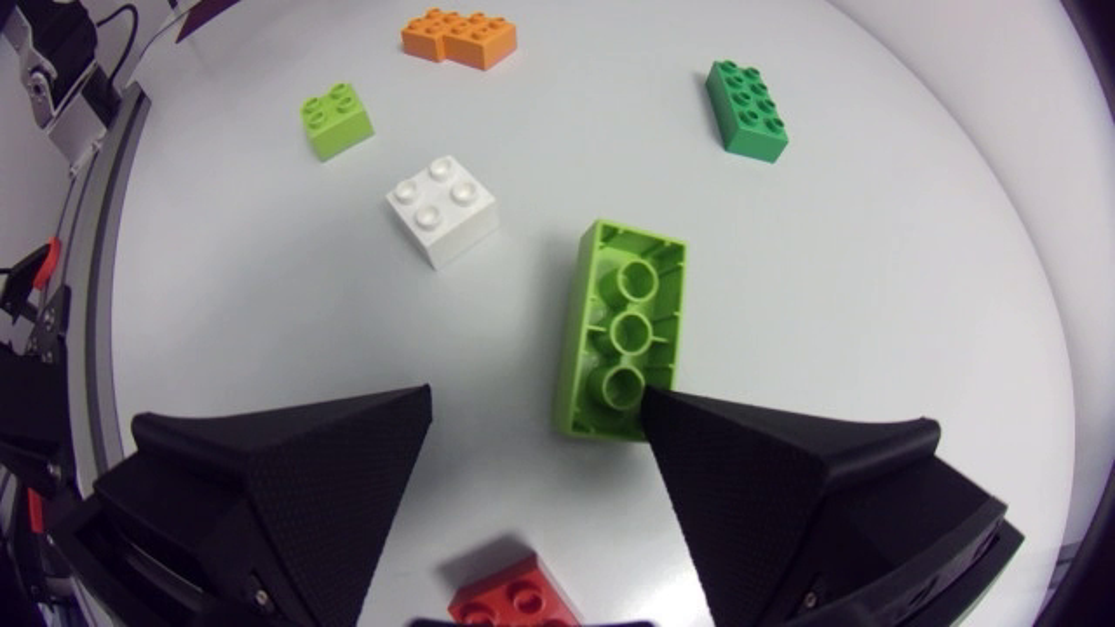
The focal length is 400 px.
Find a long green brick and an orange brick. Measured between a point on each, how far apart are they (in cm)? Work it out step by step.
Long green brick: at (624, 296), depth: about 11.8 cm
Orange brick: at (481, 42), depth: about 18.6 cm
Offset in the image plane: about 15.1 cm
Depth offset = 18.6 - 11.8 = 6.8 cm
Distance = sqrt(offset in the image plane^2 + depth offset^2) = sqrt(15.1^2 + 6.8^2) = 16.6 cm
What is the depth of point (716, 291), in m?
0.150
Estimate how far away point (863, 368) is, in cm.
13.7
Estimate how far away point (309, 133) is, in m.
0.157
